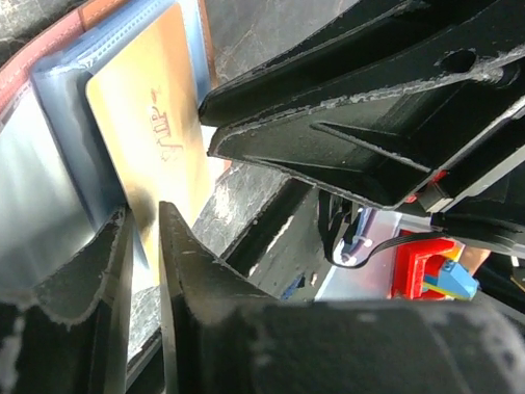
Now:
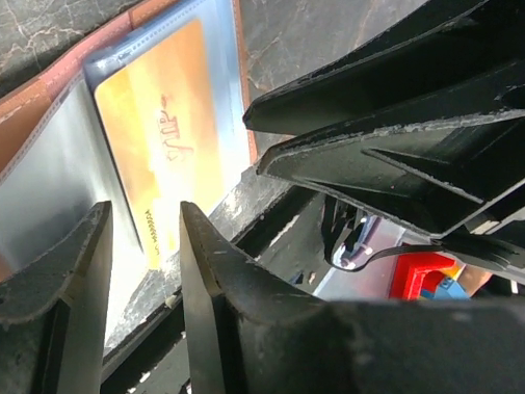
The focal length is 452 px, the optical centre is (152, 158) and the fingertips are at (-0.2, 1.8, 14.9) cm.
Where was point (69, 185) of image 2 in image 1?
[22, 215]
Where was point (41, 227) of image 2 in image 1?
out of view
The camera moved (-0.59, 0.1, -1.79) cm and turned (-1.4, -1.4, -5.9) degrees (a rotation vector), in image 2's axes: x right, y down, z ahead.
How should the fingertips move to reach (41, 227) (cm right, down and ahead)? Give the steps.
In image 1: out of view, so can't triangulate
Estimated depth ≈ 13.3 cm
Right of the camera = (x - centre x) · depth / focal length = (41 - 152) · 13.3 / 452 = -3.3 cm
Down from the camera = (y - centre y) · depth / focal length = (227 - 158) · 13.3 / 452 = 2.0 cm
Offset = (right, down, depth) - fingertips = (-3.3, 2.0, 13.3) - (-0.2, 1.8, 14.9) = (-3.1, 0.2, -1.6) cm
If I closed now, would that point be between the fingertips? maybe
